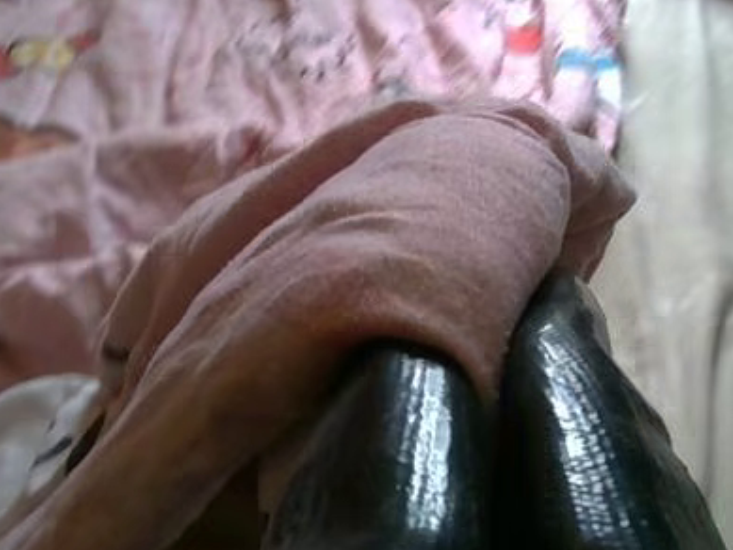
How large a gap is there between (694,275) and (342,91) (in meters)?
0.364

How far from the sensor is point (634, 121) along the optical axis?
0.763 meters

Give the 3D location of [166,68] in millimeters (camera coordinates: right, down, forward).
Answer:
(-188, -194, 725)

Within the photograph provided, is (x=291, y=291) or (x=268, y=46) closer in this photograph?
(x=291, y=291)

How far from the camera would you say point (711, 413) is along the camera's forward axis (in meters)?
0.489

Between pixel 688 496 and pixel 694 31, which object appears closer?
pixel 688 496

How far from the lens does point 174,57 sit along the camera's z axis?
752 mm

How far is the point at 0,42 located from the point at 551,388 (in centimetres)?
81.2

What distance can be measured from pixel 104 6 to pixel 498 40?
42.1 cm

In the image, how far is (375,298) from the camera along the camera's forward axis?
6.6 centimetres

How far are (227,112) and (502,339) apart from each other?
64.2 centimetres

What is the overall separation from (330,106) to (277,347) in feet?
2.153

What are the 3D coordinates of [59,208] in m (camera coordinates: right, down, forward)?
(-0.208, -0.045, 0.525)

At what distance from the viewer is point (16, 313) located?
0.478 metres

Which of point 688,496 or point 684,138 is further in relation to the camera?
point 684,138

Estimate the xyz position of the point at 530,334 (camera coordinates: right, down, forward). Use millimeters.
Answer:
(15, 5, 68)

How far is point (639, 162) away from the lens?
0.707 m

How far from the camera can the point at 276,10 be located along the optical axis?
2.783ft

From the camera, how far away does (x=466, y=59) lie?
783 millimetres

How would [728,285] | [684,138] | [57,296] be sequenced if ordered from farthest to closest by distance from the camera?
1. [684,138]
2. [728,285]
3. [57,296]

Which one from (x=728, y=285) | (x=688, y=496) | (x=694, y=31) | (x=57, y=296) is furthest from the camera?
(x=694, y=31)

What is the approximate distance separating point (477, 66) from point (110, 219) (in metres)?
0.412

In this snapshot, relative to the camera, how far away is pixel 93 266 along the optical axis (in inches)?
19.98
